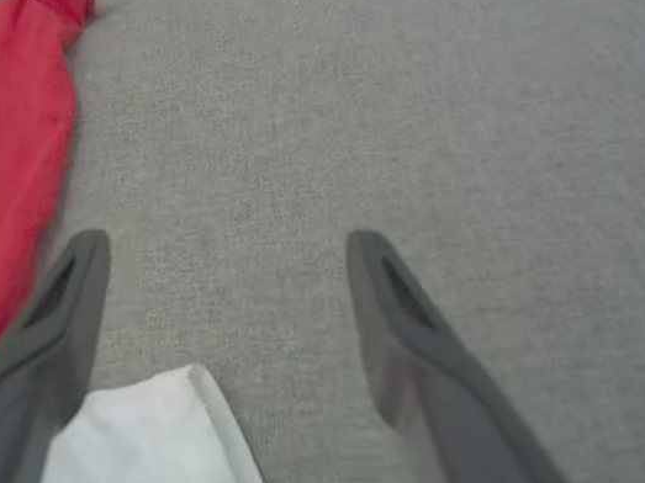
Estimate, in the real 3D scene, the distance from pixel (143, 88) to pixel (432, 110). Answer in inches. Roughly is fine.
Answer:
approx. 5in
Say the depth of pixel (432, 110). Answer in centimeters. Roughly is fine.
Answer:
approx. 26cm
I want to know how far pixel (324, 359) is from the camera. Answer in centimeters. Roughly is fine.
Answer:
approx. 20cm
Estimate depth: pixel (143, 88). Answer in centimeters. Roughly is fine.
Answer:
approx. 28cm
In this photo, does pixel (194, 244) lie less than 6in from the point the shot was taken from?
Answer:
no
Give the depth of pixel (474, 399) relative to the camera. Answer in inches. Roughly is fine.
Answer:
approx. 3in
